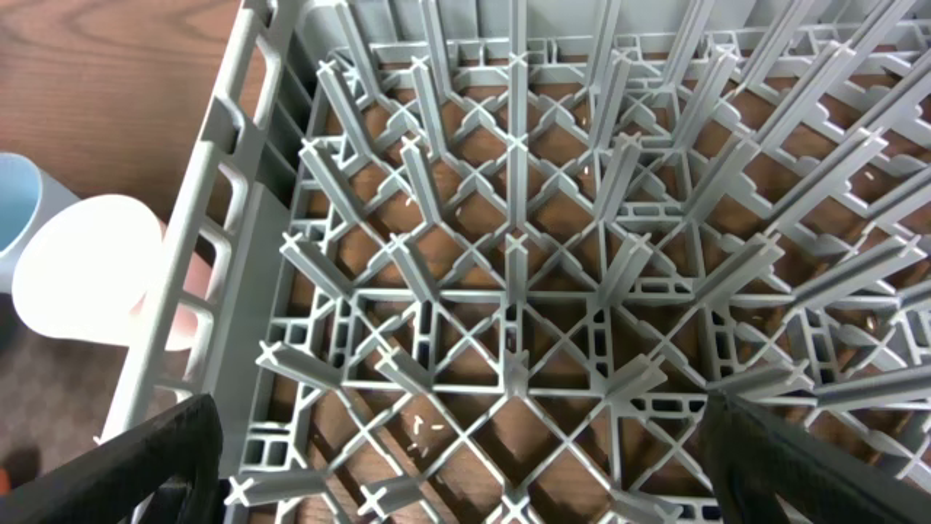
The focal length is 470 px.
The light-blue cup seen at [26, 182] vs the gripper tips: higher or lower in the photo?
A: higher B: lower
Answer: A: higher
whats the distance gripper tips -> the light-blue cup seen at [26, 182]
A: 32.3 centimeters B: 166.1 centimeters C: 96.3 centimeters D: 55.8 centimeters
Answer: A: 32.3 centimeters
